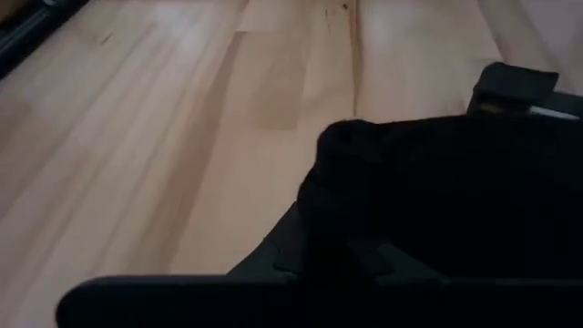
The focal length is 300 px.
Query: What is the distance between the camera and the spot at pixel column 61, row 105?
Result: roughly 29.3 centimeters
Query: What is the distance between the camera and the spot at pixel column 130, row 33?
Result: roughly 36.4 centimeters
Query: What is the distance between the camera and the spot at pixel column 399, row 30?
Result: roughly 31.7 centimeters
